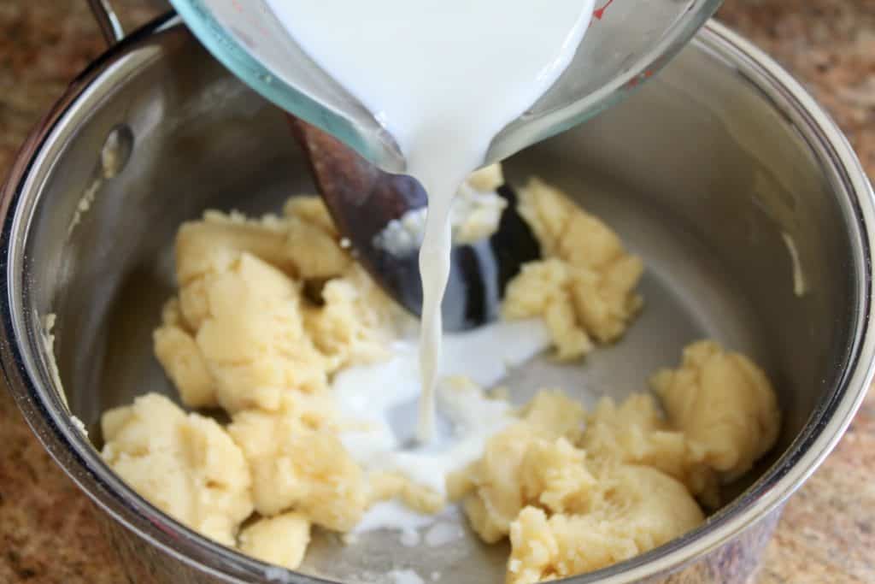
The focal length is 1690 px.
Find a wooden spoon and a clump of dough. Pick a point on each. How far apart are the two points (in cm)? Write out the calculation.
Wooden spoon: pixel (390, 202), depth: about 43.5 cm
Clump of dough: pixel (267, 309), depth: about 42.2 cm
Difference across the image: about 4.1 cm
Depth difference = 43.5 - 42.2 = 1.3 cm
Total distance = sqrt(difference across the image^2 + depth difference^2) = sqrt(4.1^2 + 1.3^2) = 4.3 cm
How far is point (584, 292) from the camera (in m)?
0.448
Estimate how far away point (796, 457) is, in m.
0.346
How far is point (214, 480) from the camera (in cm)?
39.3
